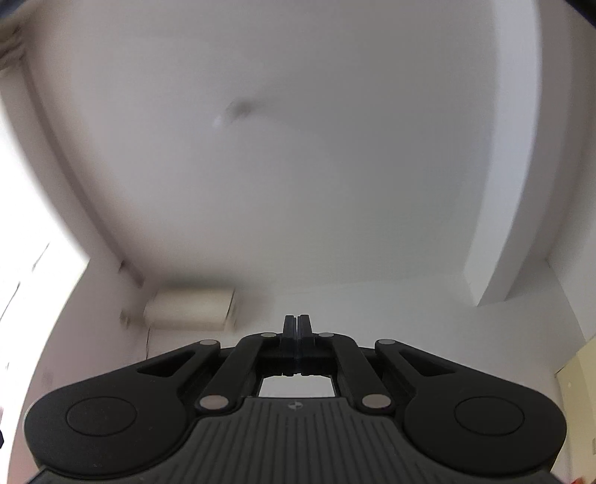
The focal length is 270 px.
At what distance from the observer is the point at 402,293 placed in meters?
1.583

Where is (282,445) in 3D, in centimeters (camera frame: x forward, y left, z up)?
(4.6, 0.3, -3.7)

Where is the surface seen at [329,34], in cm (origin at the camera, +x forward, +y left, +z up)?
(71.9, -11.2, 75.7)

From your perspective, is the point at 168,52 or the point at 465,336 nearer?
the point at 168,52

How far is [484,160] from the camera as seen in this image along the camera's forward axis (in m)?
0.999

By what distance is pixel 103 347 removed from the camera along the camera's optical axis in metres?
1.507

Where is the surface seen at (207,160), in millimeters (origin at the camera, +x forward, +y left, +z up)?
(1118, 385, 421)

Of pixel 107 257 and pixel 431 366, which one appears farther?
pixel 107 257

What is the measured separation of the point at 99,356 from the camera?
146.0 centimetres

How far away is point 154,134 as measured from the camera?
3.400 feet

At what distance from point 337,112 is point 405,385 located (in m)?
1.051

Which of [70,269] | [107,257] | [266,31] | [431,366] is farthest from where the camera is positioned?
[107,257]

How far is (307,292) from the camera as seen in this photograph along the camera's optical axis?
1704 mm

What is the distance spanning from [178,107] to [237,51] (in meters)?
0.341

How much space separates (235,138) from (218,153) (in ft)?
0.354

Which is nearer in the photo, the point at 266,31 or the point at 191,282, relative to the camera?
the point at 266,31

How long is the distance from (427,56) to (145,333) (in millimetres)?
2317

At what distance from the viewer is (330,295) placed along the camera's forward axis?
5.453 feet

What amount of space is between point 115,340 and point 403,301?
192.4cm

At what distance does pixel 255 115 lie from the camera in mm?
969

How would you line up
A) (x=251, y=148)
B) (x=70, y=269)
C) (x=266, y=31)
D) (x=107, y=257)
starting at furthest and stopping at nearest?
(x=107, y=257) → (x=70, y=269) → (x=251, y=148) → (x=266, y=31)

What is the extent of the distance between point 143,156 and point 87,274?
909 mm

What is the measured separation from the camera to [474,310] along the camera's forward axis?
1416mm
